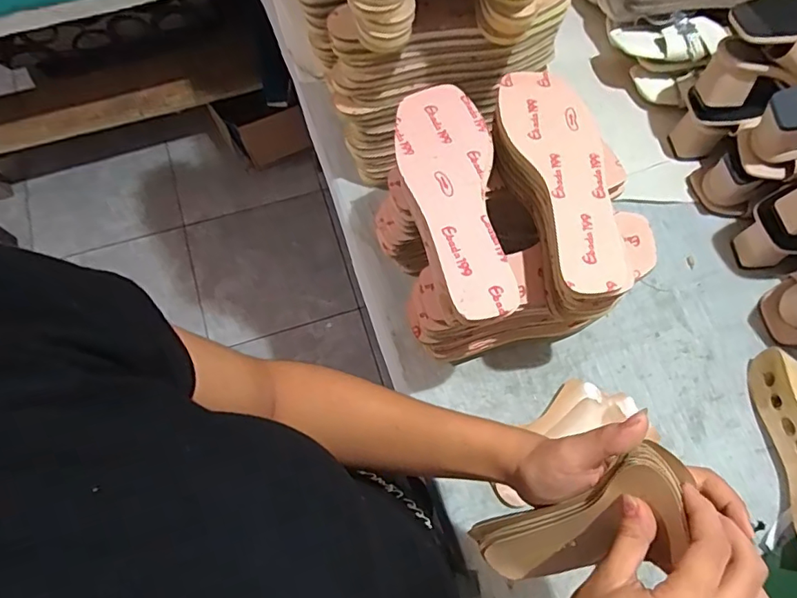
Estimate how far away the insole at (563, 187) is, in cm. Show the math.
Endpoints: (526, 72), (607, 301)
Physical span ≈ 21.9 cm
Apparent span = √((607 − 526)² + (301 − 72)²) = 243 px
Focal length ≈ 520 px
Distance = focal length × physical span / apparent span = 520 × 21.9 / 243 = 46.9 cm
